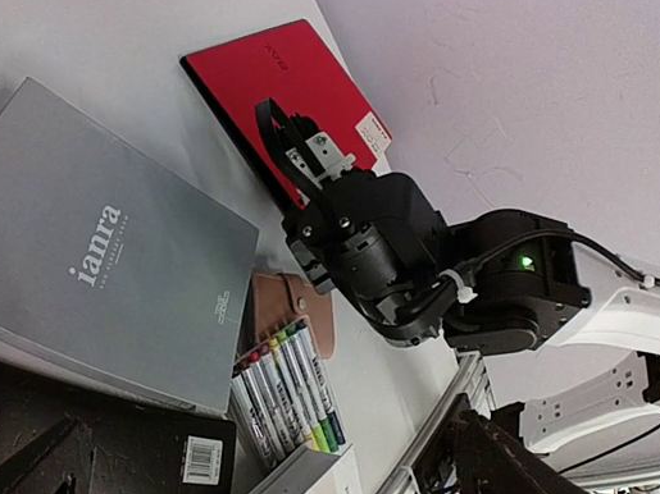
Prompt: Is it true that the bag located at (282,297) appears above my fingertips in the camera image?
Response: Yes.

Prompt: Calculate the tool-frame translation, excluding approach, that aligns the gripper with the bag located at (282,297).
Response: It's 0.2cm to the right and 14.5cm down.

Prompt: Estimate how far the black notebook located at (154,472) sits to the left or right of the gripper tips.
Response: Just about 8.5cm to the left.

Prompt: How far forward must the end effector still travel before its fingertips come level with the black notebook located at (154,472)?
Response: 9.4cm ahead.

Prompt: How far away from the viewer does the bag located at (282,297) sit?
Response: Around 39.5cm.

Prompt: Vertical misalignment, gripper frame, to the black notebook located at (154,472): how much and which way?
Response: Should be 17.6cm down.

